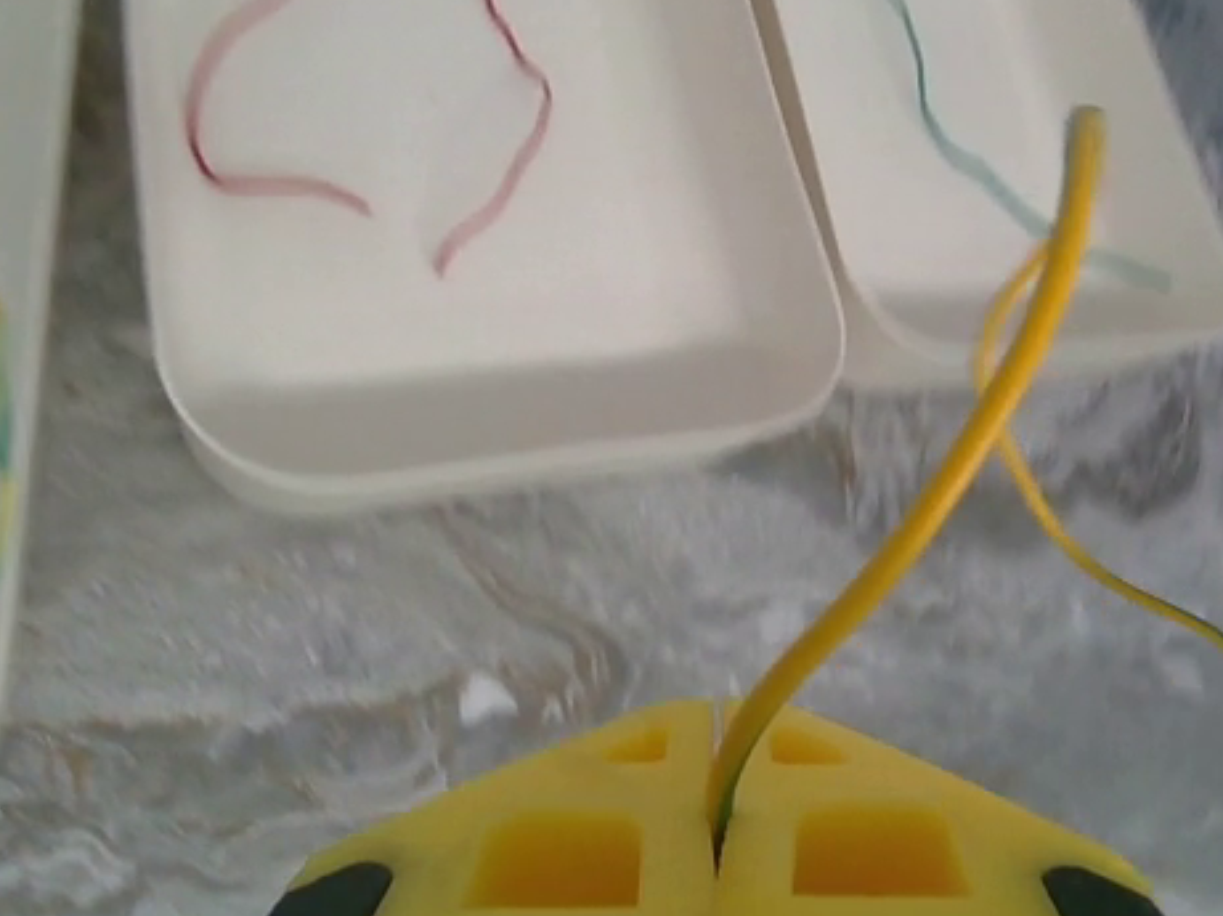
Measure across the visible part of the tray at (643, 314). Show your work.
True size ~ 25.4 cm
Edge pixels: (137, 130), (763, 65)
Size in pixels = sqrt((763 - 137)**2 + (130 - 65)**2) = 629 px
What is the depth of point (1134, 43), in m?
0.598
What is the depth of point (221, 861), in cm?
33.9
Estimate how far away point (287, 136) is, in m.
0.436
